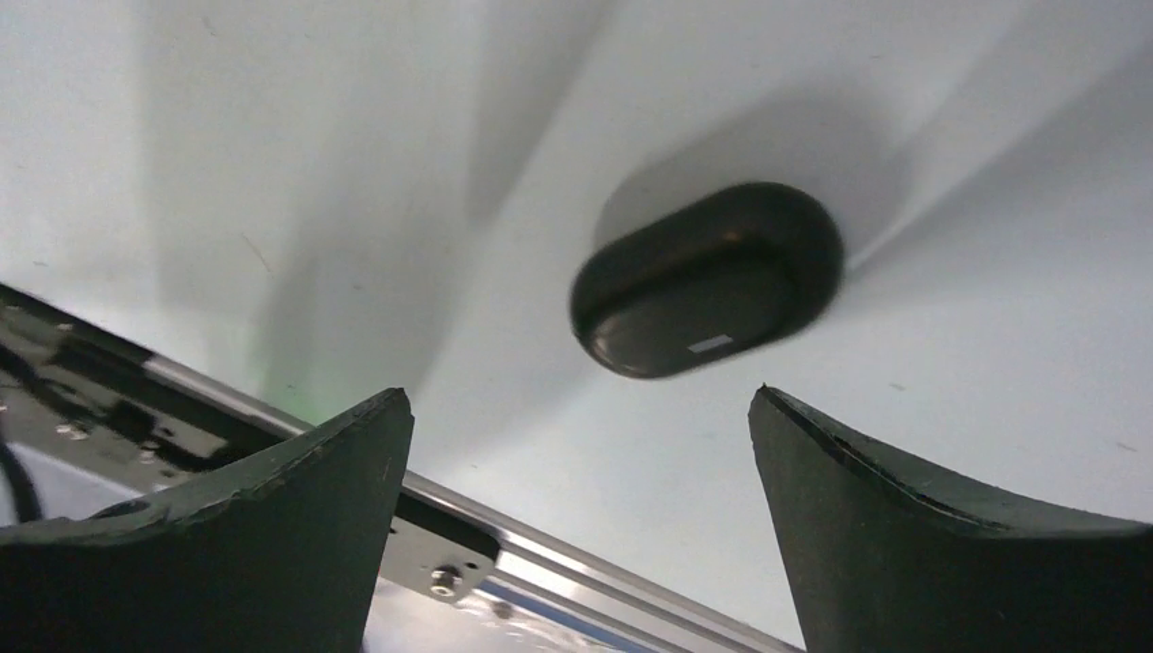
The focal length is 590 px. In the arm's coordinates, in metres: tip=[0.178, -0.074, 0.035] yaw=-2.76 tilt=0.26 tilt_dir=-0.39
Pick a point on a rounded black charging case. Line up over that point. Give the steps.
Rounded black charging case: pixel (714, 282)
Where the gripper would land: (586, 367)
Error right in the picture ≈ 0.029 m
Error up in the picture ≈ 0.034 m
Picture right, in the arm's axes = (cos(yaw), sin(yaw)) = (cos(-2.76), sin(-2.76)) = (-0.928, -0.372)
Picture up, in the arm's axes = (-sin(yaw), cos(yaw)) = (0.372, -0.928)
Move = error right × picture right + error up × picture up = 0.029 × (-0.928, -0.372) + 0.034 × (0.372, -0.928) = (-0.014, -0.042) m
Target = tip + move = (0.178, -0.074) + (-0.014, -0.042) = (0.164, -0.116) m
Length of the move = √((-0.014)² + (-0.042)²) = 0.044 m
Lined up before the move (within 0.02 m)? 0.044 ≥ 0.02, so no
